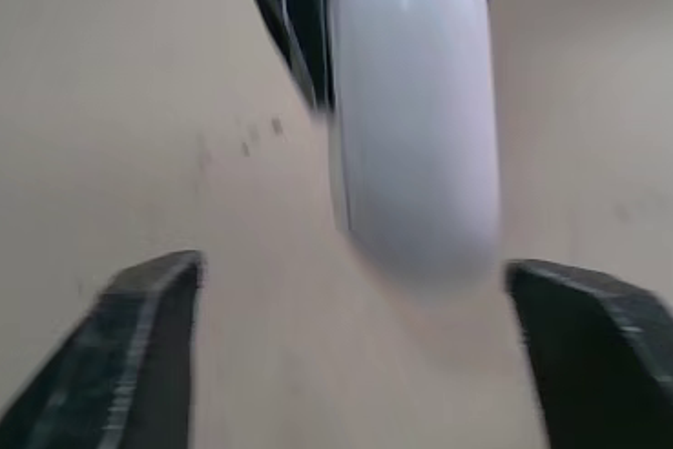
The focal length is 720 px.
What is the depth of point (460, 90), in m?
0.089
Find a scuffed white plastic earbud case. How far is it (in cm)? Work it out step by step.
Location: (411, 22)
Endpoints: (337, 110), (493, 100)
Apparent span = √((493 - 337)² + (110 - 100)²) = 156 px
Actual span ≈ 2.0 cm
Distance from the camera = focal length × actual span / apparent span = 720 × 2.0 / 156 = 9.2 cm
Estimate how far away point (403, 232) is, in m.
0.090
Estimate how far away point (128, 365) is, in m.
0.069
